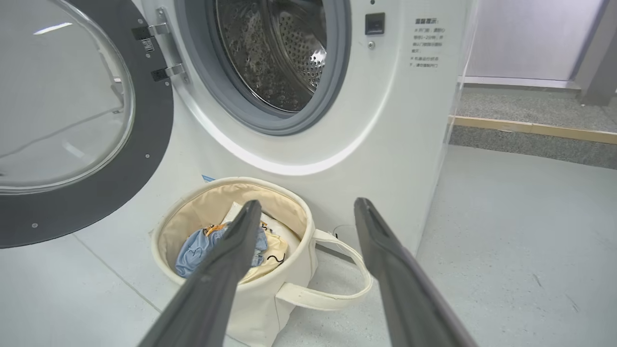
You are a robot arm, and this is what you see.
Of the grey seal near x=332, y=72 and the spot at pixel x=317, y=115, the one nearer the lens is the grey seal near x=332, y=72.
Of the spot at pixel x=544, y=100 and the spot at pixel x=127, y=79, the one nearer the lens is the spot at pixel x=127, y=79.
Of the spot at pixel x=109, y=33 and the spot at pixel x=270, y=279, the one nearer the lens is the spot at pixel x=270, y=279.
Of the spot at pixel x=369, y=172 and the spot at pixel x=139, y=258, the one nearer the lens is the spot at pixel x=369, y=172.
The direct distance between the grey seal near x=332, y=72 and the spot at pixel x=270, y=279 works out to 0.287 metres.
